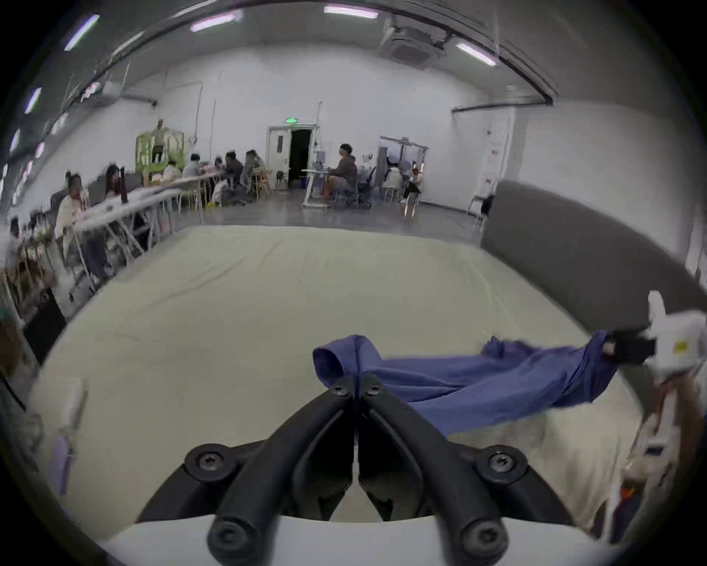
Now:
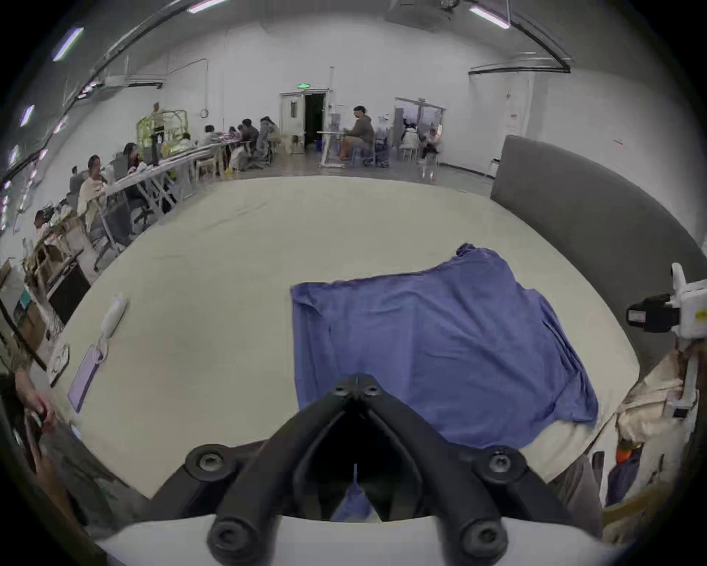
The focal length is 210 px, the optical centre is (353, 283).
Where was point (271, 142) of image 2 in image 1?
[255, 177]
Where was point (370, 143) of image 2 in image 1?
[354, 183]
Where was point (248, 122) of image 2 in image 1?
[232, 155]
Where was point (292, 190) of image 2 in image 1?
[255, 255]
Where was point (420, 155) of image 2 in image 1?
[402, 194]
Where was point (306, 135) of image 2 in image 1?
[290, 171]
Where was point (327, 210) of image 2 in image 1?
[292, 297]
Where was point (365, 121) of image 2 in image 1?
[349, 161]
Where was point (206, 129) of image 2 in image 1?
[191, 158]
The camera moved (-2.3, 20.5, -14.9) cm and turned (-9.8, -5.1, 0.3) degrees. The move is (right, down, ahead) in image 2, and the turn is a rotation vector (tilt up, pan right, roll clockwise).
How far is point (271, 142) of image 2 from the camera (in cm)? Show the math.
Match in image 1: (255, 177)
Lens distortion: too large to triangulate
Depth ≈ 388.9 cm
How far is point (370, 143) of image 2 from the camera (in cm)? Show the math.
Match in image 1: (354, 183)
Lens distortion: too large to triangulate
Depth ≈ 342.6 cm
